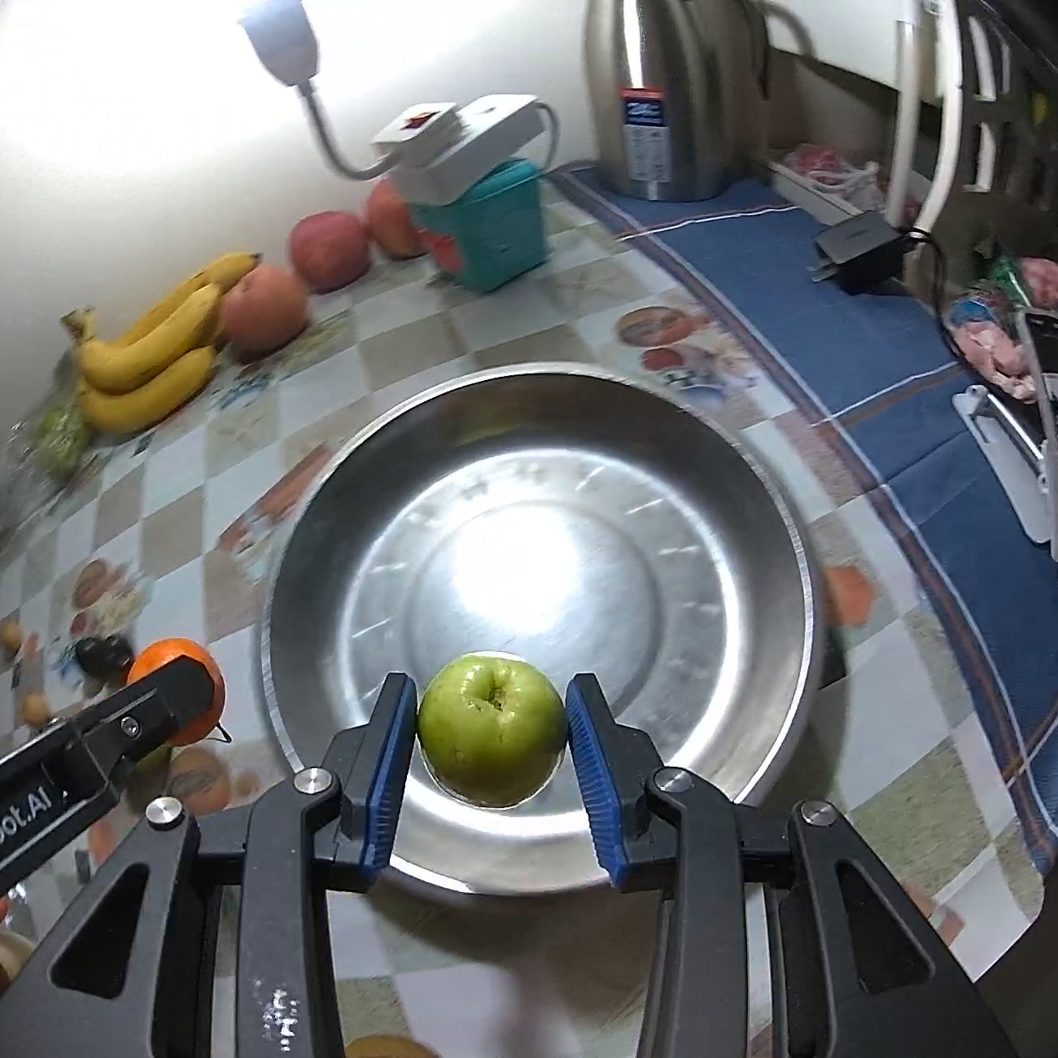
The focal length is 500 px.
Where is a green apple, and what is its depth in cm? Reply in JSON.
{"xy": [490, 721], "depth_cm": 10.1}
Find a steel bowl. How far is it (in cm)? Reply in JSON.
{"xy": [562, 516], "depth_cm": 23.3}
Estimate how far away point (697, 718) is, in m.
0.178
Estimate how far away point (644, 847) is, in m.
0.064
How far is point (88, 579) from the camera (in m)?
0.304
